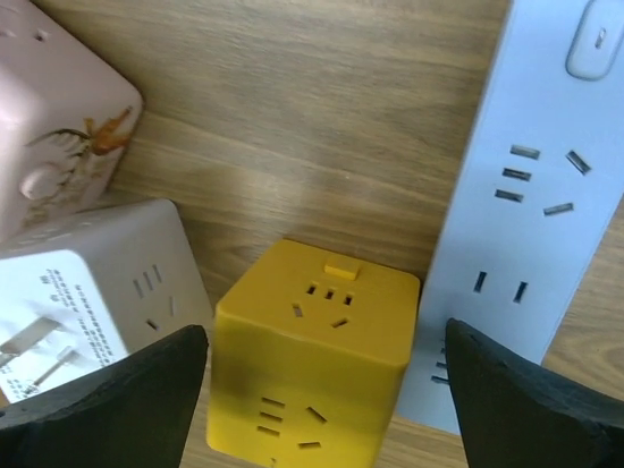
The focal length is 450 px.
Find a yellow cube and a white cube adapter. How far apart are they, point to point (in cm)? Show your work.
Yellow cube: at (313, 331), depth ≈ 12.9 cm
White cube adapter: at (84, 289), depth ≈ 13.6 cm
Difference across the image ≈ 7.2 cm
Depth difference = 13.6 − 12.9 = 0.7 cm
Total distance = √(difference across the image² + depth difference²) = √(7.2² + 0.7²) = 7.2 cm
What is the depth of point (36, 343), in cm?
14.7
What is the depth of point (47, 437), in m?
0.071
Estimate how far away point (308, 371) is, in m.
0.130
